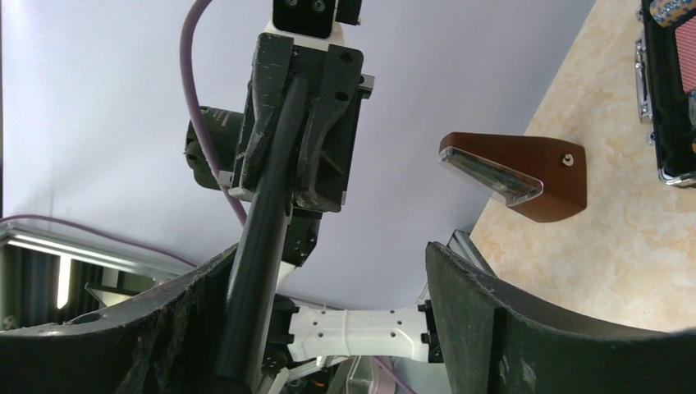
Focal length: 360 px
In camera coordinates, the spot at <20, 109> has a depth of 65.5 cm.
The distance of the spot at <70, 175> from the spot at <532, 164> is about 84.7 cm.
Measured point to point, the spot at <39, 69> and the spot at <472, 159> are 75.8 cm apart.
